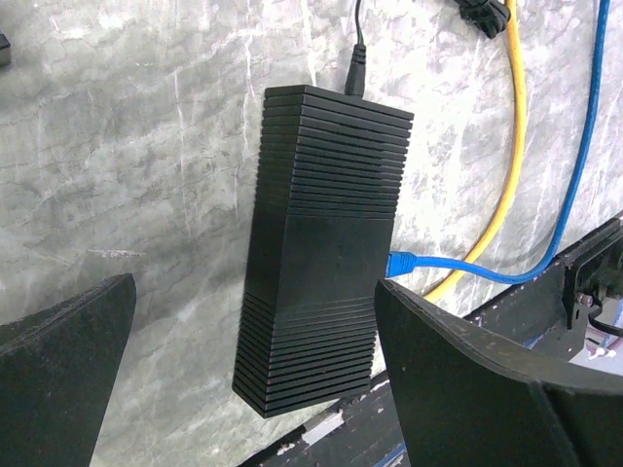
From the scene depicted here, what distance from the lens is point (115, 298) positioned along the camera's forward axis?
125 millimetres

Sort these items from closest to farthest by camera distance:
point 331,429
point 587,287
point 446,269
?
point 331,429 → point 446,269 → point 587,287

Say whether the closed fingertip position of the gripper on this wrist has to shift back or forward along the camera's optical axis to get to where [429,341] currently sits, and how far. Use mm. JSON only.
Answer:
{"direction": "back", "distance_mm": 47}

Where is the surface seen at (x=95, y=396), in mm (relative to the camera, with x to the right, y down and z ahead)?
(-61, 46, 112)

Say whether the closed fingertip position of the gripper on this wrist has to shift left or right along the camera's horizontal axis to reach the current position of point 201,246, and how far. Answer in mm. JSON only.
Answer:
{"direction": "left", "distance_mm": 26}

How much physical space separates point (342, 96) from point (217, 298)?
10.1 centimetres

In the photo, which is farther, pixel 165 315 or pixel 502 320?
pixel 502 320

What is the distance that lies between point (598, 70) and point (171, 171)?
0.369 metres

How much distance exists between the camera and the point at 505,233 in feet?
1.089

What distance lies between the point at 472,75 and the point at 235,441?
0.825 ft

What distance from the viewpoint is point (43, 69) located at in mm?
127

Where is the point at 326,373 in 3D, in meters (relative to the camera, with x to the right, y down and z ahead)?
(0.007, 0.065, 0.198)

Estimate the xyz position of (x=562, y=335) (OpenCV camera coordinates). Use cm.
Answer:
(24.2, 9.9, 42.9)

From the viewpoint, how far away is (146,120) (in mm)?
151

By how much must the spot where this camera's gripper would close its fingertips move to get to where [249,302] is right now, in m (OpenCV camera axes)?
(-0.007, 0.012, 0.035)

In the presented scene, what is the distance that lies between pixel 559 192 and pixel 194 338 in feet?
1.097

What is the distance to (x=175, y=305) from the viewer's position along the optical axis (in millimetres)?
172

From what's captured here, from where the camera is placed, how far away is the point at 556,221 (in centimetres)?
38.2

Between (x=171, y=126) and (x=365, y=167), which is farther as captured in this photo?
(x=365, y=167)

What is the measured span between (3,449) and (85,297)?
0.147 ft

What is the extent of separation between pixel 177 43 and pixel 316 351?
0.141m

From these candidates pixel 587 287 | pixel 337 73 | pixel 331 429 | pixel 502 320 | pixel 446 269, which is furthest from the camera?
pixel 587 287

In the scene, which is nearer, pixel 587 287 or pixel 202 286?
pixel 202 286

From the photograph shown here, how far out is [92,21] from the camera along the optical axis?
0.439 feet

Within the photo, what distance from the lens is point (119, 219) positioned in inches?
5.95

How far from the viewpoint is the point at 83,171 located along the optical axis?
14.0 cm

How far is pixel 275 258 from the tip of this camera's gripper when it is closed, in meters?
0.025
